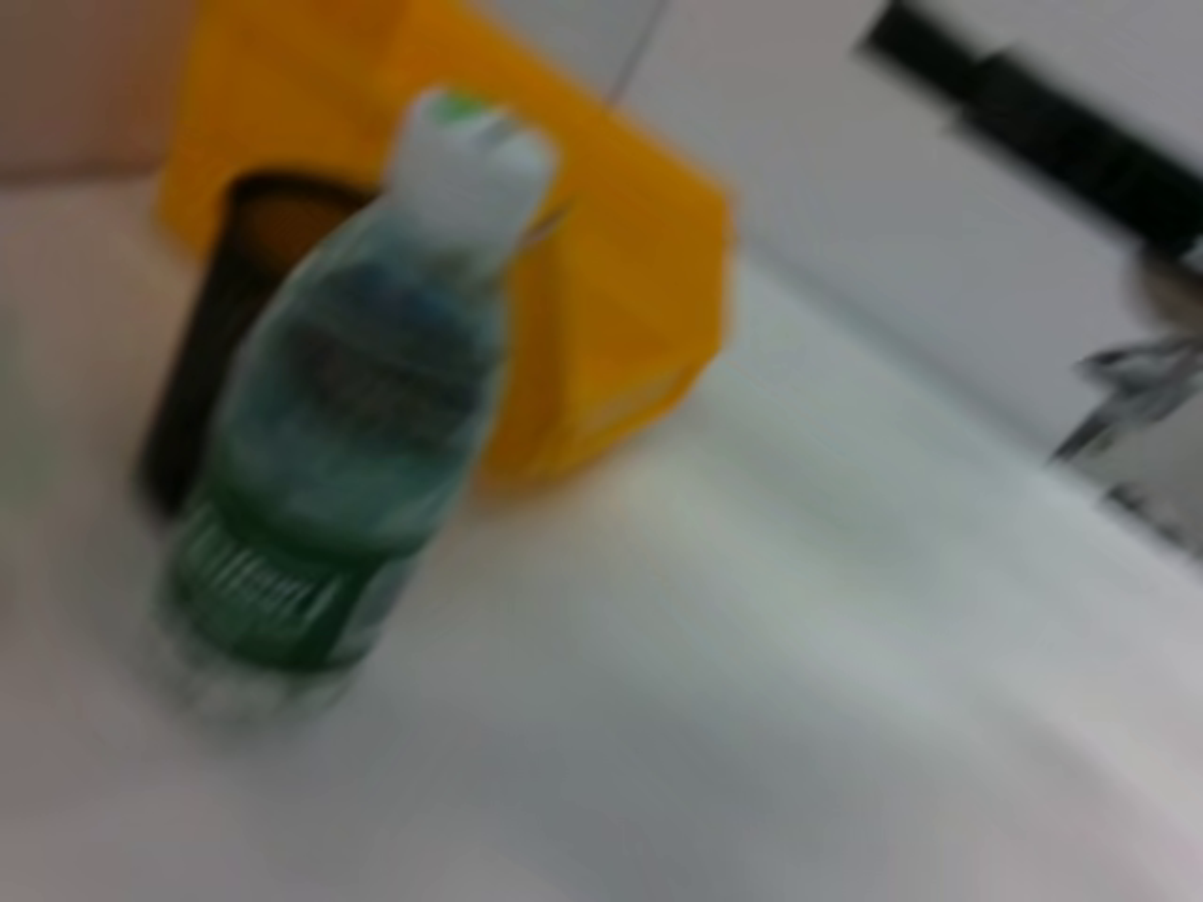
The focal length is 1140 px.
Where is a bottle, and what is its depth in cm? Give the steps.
Pixel: (352, 421)
Opposite edges: (238, 358), (473, 464)
Apparent size = √((473 - 238)² + (464 - 358)²) = 258 px
Real size ≈ 5.9 cm
Depth = focal length · real size / apparent size = 1140 · 5.9 / 258 = 26.1 cm
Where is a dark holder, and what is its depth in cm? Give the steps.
Pixel: (277, 211)
Opposite edges: (145, 445), (311, 176)
Apparent size = √((311 - 145)² + (445 - 176)²) = 316 px
Real size ≈ 9.5 cm
Depth = focal length · real size / apparent size = 1140 · 9.5 / 316 = 34.3 cm
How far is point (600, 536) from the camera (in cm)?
45.9
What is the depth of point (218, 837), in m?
0.281
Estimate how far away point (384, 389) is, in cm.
25.0
